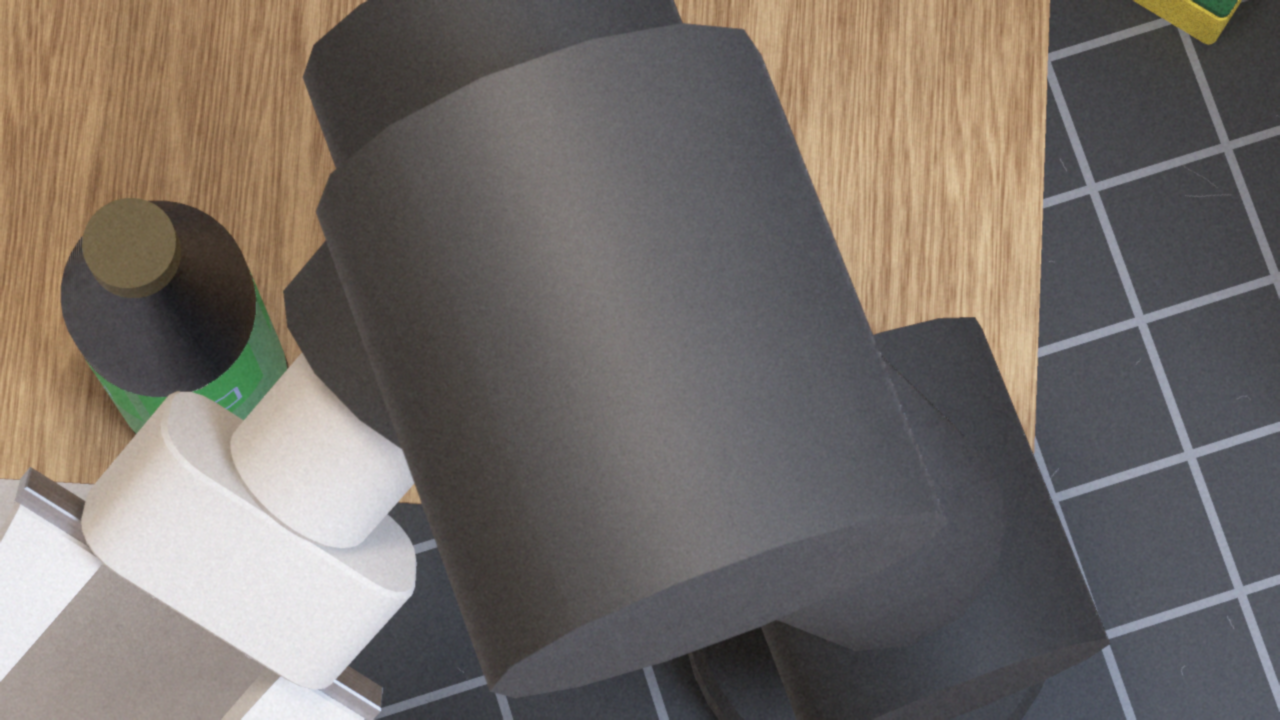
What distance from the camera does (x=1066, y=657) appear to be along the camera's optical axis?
111.4 centimetres

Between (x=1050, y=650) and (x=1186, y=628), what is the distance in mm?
217

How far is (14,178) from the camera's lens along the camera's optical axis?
1319 mm

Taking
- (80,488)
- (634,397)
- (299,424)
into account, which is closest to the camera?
(634,397)

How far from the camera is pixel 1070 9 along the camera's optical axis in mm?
1338

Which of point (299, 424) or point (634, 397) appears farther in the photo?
point (299, 424)

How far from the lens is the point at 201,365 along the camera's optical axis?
1154mm

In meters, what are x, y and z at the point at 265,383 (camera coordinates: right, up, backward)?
(-0.135, -0.008, -1.237)

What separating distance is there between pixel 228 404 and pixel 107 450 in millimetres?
101

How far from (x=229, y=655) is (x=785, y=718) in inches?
34.56

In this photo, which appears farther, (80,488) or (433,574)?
(80,488)

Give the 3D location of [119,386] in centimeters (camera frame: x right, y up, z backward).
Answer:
(-17.7, -0.9, -117.2)

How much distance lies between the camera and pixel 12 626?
1009mm

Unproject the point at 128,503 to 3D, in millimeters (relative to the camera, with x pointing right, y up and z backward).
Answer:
(-145, -41, -977)

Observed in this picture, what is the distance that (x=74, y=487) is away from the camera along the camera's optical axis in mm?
2084

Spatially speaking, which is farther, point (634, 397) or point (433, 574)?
point (433, 574)

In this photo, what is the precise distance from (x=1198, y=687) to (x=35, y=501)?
1.588 ft

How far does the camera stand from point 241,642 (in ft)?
3.267

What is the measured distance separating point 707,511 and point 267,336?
1.797 feet

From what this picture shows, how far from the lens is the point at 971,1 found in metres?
1.336

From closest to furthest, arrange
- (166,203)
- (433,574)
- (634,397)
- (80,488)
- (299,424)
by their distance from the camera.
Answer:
(634,397) → (299,424) → (166,203) → (433,574) → (80,488)

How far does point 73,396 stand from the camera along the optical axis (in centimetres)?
129.9

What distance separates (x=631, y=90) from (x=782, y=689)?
556mm
